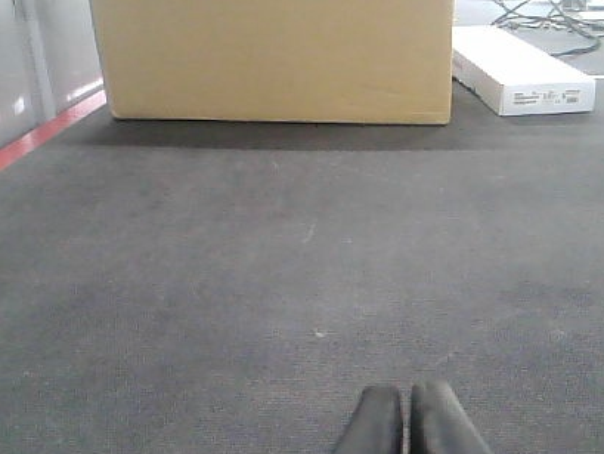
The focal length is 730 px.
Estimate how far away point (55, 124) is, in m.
0.96
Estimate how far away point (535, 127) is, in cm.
97.0
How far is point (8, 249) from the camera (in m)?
0.60
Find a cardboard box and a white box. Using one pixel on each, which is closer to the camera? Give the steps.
Cardboard box: pixel (225, 24), depth ≈ 92.7 cm
White box: pixel (514, 76), depth ≈ 105.6 cm
Comparison: 92.7 < 105.6
Closer to the camera: cardboard box
